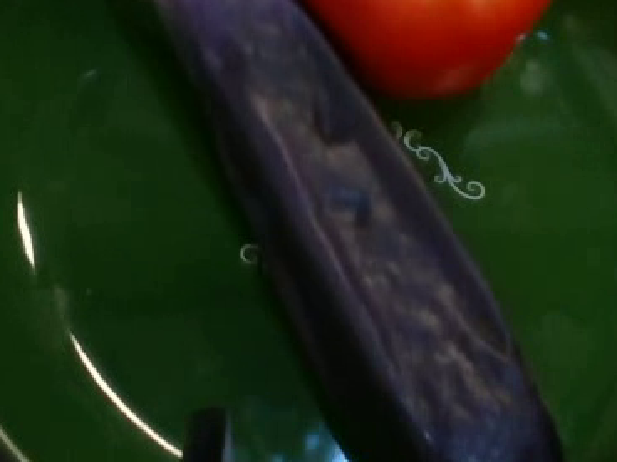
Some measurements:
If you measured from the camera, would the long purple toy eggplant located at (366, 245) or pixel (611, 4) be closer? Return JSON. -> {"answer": "long purple toy eggplant located at (366, 245)"}
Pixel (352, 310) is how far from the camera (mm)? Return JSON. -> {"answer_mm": 231}
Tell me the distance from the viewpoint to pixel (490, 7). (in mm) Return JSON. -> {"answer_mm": 250}
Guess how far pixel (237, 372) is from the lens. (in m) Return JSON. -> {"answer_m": 0.260}
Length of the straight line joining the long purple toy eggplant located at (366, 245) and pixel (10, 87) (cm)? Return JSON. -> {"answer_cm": 10.4}
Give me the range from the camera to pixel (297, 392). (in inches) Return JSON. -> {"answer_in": 10.2}
